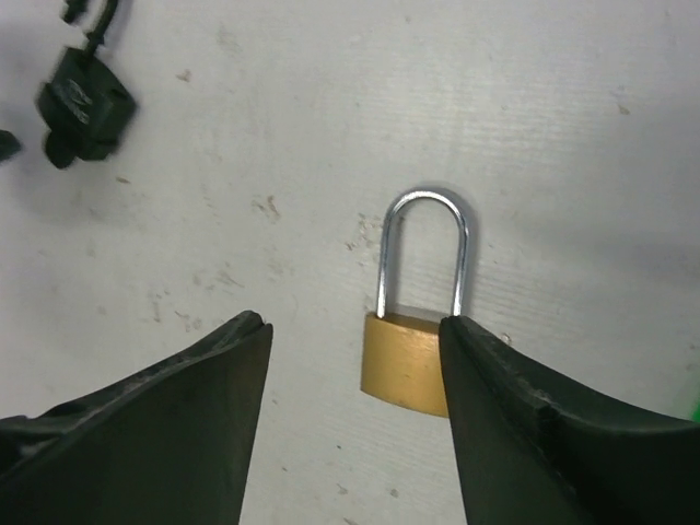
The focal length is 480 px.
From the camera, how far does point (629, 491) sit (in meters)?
0.050

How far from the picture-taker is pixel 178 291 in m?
0.332

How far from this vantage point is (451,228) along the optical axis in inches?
9.25

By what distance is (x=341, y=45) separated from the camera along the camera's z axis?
238mm

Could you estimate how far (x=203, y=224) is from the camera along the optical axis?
1.010 ft

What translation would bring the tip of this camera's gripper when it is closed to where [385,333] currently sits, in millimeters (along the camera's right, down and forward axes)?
(18, 19, 98)

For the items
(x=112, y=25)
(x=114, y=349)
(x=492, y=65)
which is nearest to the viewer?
(x=492, y=65)

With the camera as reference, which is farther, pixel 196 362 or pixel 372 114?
pixel 372 114

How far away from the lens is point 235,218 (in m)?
0.295

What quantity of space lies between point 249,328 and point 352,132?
0.493 ft

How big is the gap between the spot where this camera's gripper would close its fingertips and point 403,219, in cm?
10.7

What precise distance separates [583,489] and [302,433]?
0.900 feet

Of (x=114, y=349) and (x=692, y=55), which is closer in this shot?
(x=692, y=55)

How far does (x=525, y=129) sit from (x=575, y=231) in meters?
0.051

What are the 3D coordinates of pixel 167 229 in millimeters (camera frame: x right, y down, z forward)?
(-123, -23, 324)

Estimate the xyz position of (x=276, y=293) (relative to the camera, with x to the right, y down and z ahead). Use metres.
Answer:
(-0.045, 0.019, 0.293)

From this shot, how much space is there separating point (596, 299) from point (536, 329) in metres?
0.031

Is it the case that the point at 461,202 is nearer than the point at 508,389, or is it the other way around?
the point at 508,389

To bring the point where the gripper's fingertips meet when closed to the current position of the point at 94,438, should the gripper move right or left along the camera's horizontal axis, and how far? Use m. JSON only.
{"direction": "left", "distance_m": 0.030}

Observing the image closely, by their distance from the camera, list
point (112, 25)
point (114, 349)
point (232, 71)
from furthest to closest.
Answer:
point (114, 349)
point (112, 25)
point (232, 71)

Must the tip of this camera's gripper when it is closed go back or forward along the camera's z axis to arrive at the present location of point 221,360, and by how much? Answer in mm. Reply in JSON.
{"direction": "back", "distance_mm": 48}

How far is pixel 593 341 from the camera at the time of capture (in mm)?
216

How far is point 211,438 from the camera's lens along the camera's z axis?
0.307ft

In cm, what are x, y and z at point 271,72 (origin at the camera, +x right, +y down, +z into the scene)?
(-4.3, -10.4, 26.0)

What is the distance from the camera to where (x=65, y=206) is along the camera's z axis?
368mm

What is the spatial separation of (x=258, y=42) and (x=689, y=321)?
25.1 cm

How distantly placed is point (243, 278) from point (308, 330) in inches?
2.16
